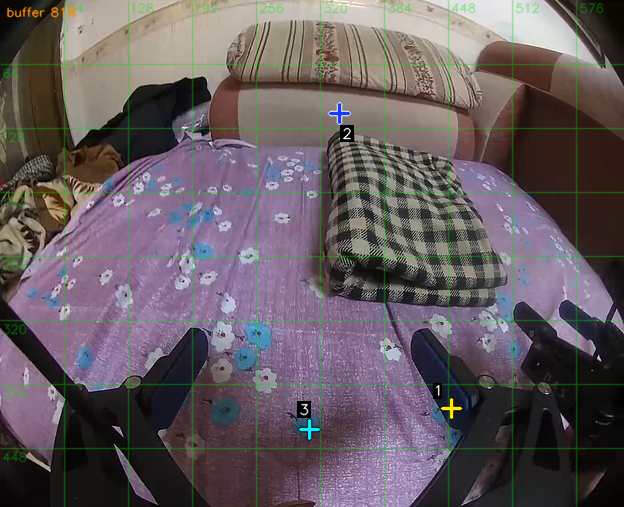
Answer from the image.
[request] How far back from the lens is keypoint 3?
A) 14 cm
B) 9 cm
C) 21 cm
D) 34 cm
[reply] A) 14 cm
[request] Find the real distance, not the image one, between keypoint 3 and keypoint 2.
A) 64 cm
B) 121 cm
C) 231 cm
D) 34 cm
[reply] A) 64 cm
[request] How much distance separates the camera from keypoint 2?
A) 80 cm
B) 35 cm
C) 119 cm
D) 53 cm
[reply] D) 53 cm
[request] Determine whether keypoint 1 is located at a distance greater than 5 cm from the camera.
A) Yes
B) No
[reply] A) Yes
